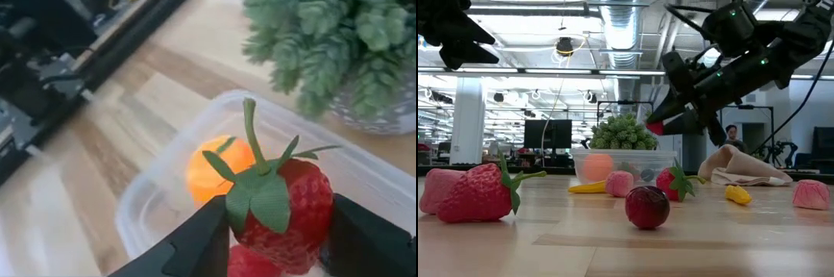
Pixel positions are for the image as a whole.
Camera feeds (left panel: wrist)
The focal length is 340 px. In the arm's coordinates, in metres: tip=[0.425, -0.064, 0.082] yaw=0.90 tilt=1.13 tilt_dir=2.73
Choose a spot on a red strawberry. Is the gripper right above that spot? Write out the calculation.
Red strawberry: at (281, 209)
Where the gripper would land: (278, 206)
Gap right in the picture: about 0.007 m
Gap up in the picture: about -0.012 m
Picture right, in the arm's axes = (cos(yaw), sin(yaw)) = (cos(0.90), sin(0.90)) = (0.622, 0.783)
Picture up, in the arm's axes = (-sin(yaw), cos(yaw)) = (-0.783, 0.622)
Move = gap right * picture right + gap up * picture up = 0.007 * (0.622, 0.783) + (-0.012) * (-0.783, 0.622) = (0.014, -0.002) m
Goal = tip + move = (0.425, -0.064) + (0.014, -0.002) = (0.439, -0.066) m
Length of the move = sqrt(0.014^2 + (-0.002)^2) = 0.014 m
Lined up (within 0.02 m)? 0.014 < 0.02, so yes
